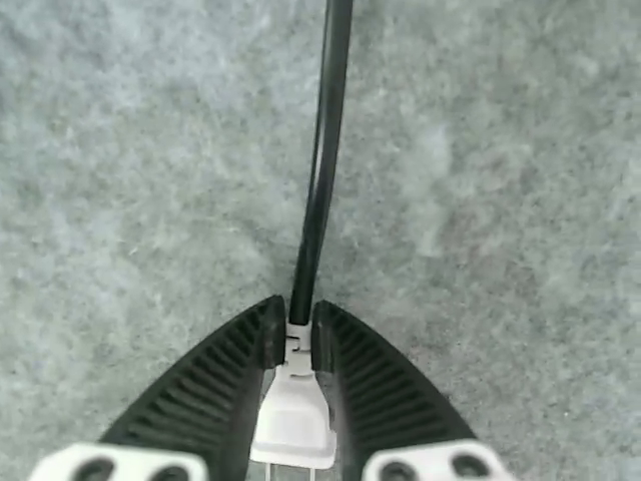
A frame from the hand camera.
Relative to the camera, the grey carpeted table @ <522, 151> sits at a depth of 12 cm.
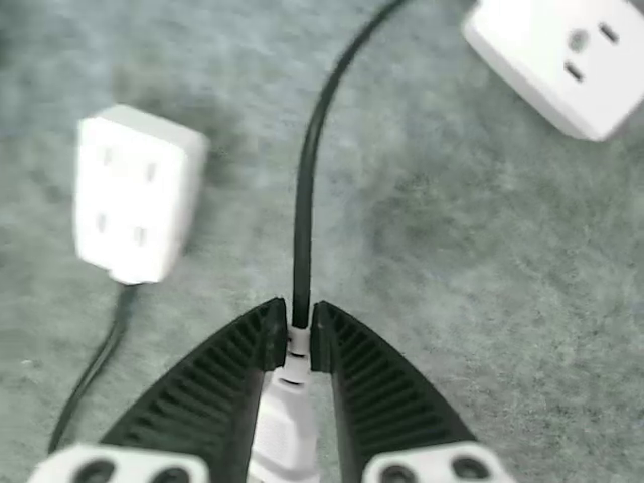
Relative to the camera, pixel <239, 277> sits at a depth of 16 cm.
